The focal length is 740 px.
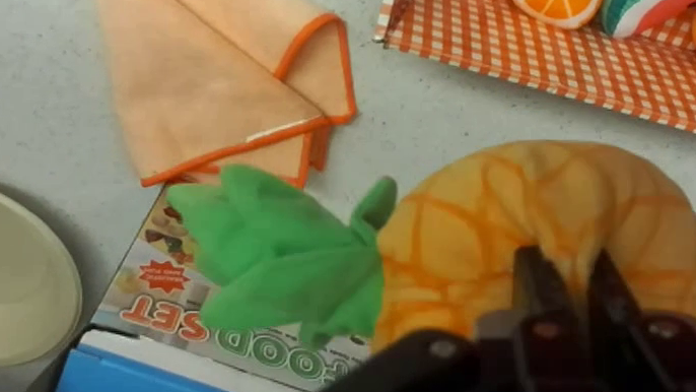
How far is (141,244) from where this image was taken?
0.446 meters

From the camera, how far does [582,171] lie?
0.172m

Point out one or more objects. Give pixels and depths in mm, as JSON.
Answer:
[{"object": "pineapple", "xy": [457, 235], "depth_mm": 171}, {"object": "orange cloth", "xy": [204, 62], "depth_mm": 453}, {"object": "basket", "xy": [599, 96], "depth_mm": 376}]

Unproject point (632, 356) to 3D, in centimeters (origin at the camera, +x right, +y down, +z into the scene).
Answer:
(4.8, 2.7, 12.1)

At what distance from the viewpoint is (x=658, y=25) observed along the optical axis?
0.447 m

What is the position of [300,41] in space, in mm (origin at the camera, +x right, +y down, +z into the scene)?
(-27, -91, 443)

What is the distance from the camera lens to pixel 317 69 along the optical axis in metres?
0.470

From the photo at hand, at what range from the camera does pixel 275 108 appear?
0.463m

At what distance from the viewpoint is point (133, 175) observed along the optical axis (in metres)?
0.520

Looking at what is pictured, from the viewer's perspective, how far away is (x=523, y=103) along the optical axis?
0.482m

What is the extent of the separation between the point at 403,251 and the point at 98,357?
237mm

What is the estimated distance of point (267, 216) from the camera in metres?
0.209

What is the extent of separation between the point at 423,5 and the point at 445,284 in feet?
0.853

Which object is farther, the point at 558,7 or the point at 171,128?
the point at 171,128

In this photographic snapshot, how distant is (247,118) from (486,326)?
0.342m

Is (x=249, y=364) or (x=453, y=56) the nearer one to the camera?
(x=453, y=56)

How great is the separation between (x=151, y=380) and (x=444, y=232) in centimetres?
24.1

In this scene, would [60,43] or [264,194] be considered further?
[60,43]
